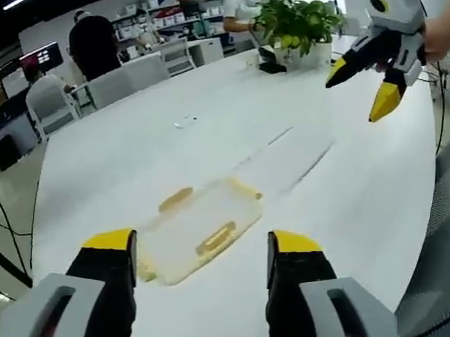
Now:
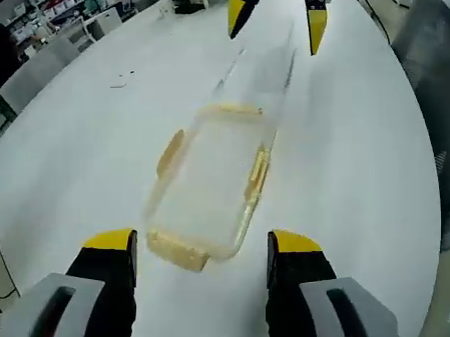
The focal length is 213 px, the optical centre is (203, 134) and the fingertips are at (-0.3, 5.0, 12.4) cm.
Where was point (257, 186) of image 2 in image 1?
[213, 250]
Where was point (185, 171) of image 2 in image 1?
[180, 217]
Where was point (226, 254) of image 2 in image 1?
[167, 282]
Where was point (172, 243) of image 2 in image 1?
[141, 261]
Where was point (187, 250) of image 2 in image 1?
[148, 268]
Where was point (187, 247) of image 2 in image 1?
[148, 267]
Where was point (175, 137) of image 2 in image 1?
[182, 191]
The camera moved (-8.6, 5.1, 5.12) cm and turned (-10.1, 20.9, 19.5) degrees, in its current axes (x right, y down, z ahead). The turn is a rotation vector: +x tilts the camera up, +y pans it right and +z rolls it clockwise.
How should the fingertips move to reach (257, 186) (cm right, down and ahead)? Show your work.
In image 1: (213, 250)
Lens distortion: large, but it mostly cancels out here
Without the rotation = (213, 250) rotated by (10.1, -20.9, -19.5) degrees = (168, 211)
Disparity in x = 168 - 257 = -89 px
Pixels from centre = 168 - 203 = -35 px
Depth = (focal length * move right - pixels from centre * move ahead) / disparity = (213 * (-8.6) - (-35) * 5.12) / (-89) = (-1831.8 - (-179.2)) / (-89) = -1652.6 / (-89) = 18.6 cm
Right of the camera ~ 4.9 cm
Down from the camera ~ 4.7 cm
Offset = (right, down, depth) - fingertips = (4.9, 4.7, 18.6) - (-0.3, 5.0, 12.4) = (5.2, -0.3, 6.2) cm
Between the fingers? no
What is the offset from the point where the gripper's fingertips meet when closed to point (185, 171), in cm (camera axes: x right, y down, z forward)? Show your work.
In image 1: (180, 217)
Lens distortion: small
Without the rotation = (180, 217) rotated by (10.1, -20.9, -19.5) degrees = (125, 198)
Disparity in x = 125 - 185 = -60 px
Pixels from centre = 125 - 203 = -78 px
Depth = (focal length * move right - pixels from centre * move ahead) / disparity = (213 * (-8.6) - (-78) * 5.12) / (-60) = (-1831.8 - (-399.36)) / (-60) = -1432.44 / (-60) = 23.9 cm
Right of the camera = (x - centre x) * depth / focal length = (185 - 203) * 23.9 / 213 = -2.0 cm
Down from the camera = (y - centre y) * depth / focal length = (171 - 134) * 23.9 / 213 = 4.2 cm
Offset = (right, down, depth) - fingertips = (-2.0, 4.2, 23.9) - (-0.3, 5.0, 12.4) = (-1.7, -0.8, 11.5) cm
Between the fingers? no
